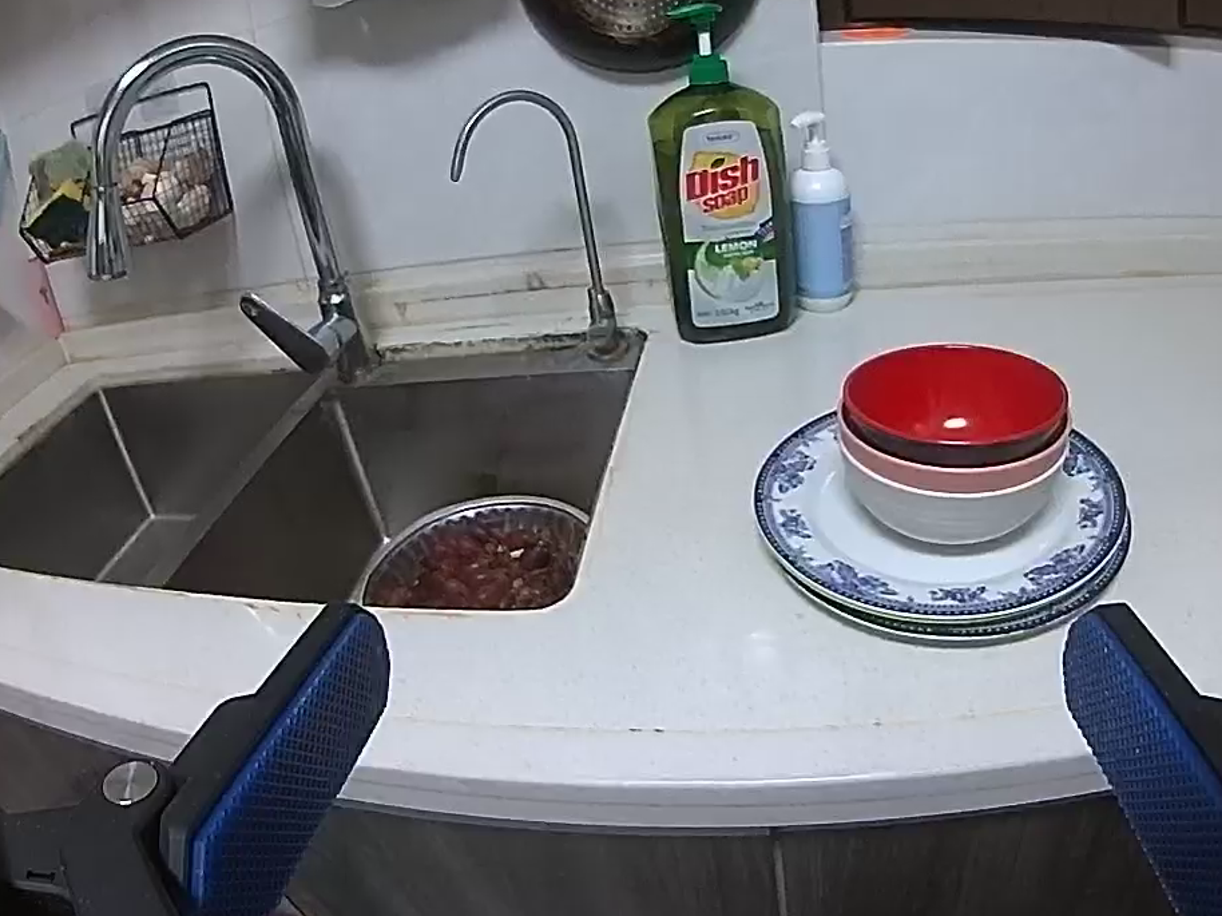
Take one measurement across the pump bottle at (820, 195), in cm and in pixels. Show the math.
Physical span ≈ 18.3 cm
Edge pixels: (816, 111), (827, 311)
Span in pixels = √((827 − 816)² + (311 − 111)²) = 200 px
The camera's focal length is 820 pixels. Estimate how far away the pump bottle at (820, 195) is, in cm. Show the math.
Distance from the camera = focal length × physical span / span in pixels = 820 × 18.3 / 200 = 75.0 cm
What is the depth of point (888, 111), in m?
0.734
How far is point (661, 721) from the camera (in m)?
0.354
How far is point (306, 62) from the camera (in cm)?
71.7
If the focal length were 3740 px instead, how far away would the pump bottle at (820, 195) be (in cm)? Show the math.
Distance from the camera = focal length × physical span / span in pixels = 3740 × 18.3 / 200 = 342.2 cm
